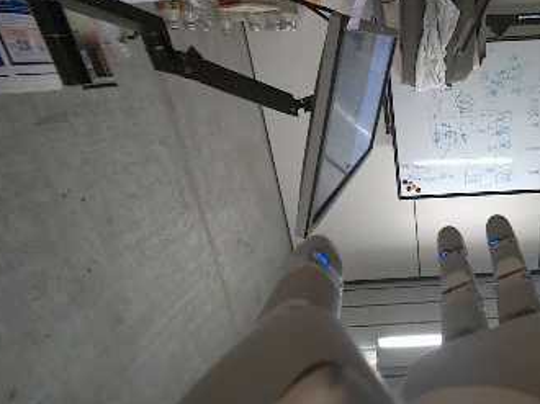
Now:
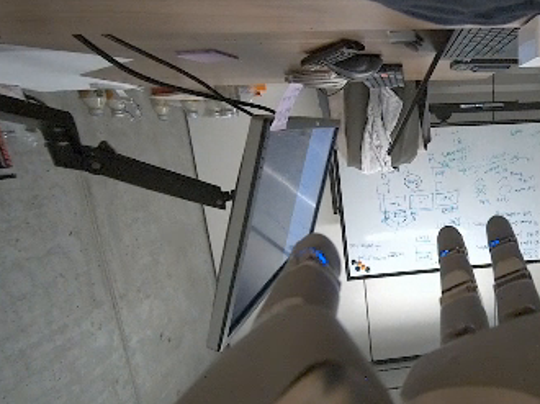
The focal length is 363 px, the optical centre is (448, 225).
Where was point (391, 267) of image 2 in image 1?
[441, 188]
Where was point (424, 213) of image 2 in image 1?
[475, 135]
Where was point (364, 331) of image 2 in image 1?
[411, 250]
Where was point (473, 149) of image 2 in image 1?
[529, 67]
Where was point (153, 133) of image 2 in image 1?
[215, 49]
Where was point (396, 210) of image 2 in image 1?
[447, 131]
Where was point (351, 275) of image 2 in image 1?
[402, 195]
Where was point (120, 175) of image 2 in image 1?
[208, 80]
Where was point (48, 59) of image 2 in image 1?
out of view
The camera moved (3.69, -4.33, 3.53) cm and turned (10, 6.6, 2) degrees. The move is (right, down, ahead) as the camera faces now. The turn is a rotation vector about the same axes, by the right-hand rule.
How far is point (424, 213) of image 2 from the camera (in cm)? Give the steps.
In image 1: (475, 135)
Lens distortion: small, but non-square pixels can throw off triangulation
Depth ≈ 206.9 cm
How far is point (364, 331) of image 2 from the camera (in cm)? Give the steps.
In image 1: (411, 250)
Lens distortion: small, but non-square pixels can throw off triangulation
Depth ≈ 246.1 cm
